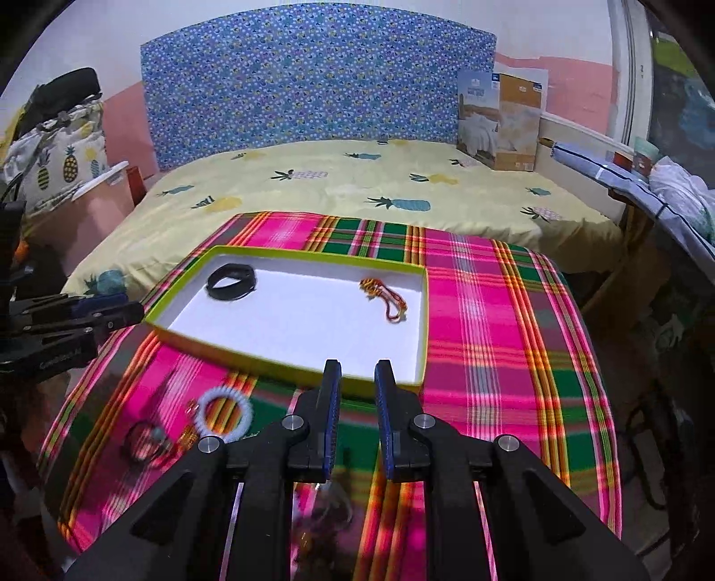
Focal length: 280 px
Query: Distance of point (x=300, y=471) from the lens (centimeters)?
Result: 6.2 centimeters.
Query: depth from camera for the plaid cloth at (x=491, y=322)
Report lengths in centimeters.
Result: 28.0 centimeters.
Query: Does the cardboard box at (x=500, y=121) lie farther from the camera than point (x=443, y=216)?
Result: Yes.
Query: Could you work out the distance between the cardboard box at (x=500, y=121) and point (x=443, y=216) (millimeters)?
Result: 844 millimeters.
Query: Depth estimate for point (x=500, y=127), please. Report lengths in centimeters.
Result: 98.6 centimeters.
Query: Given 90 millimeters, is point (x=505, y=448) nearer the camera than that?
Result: Yes.
